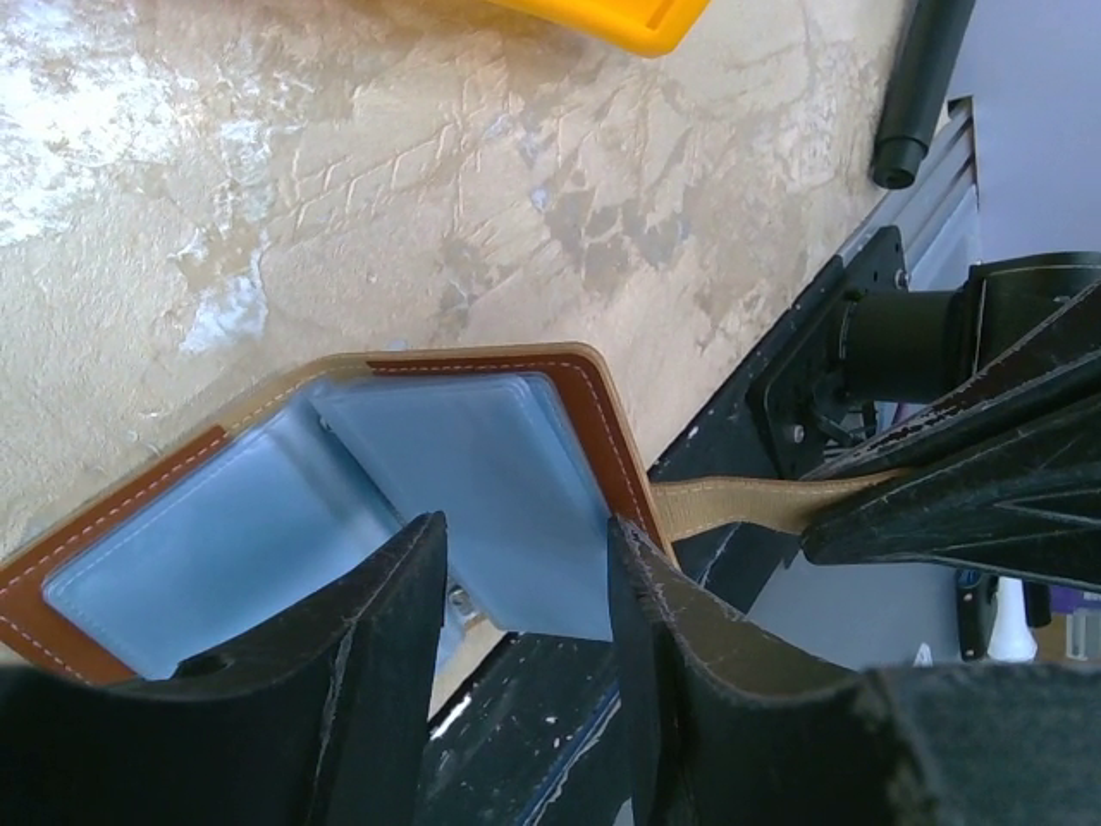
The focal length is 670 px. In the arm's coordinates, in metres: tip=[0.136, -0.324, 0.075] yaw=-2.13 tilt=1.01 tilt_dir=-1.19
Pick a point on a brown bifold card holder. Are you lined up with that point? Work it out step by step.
Brown bifold card holder: pixel (272, 499)
Going straight down, the gripper lands at: (505, 523)
Offset right in the picture ≈ -0.035 m
Offset up in the picture ≈ 0.004 m
Picture right, in the arm's axes = (cos(yaw), sin(yaw)) = (cos(-2.13), sin(-2.13)) = (-0.531, -0.848)
Picture up, in the arm's axes = (-sin(yaw), cos(yaw)) = (0.848, -0.531)
Move = offset right · picture right + offset up · picture up = -0.035 · (-0.531, -0.848) + 0.004 · (0.848, -0.531) = (0.022, 0.028) m
Goal = tip + move = (0.136, -0.324) + (0.022, 0.028) = (0.158, -0.296) m
Distance to move = √(0.022² + 0.028²) = 0.036 m
Lined up (within 0.02 m)? 0.036 ≥ 0.02, so no
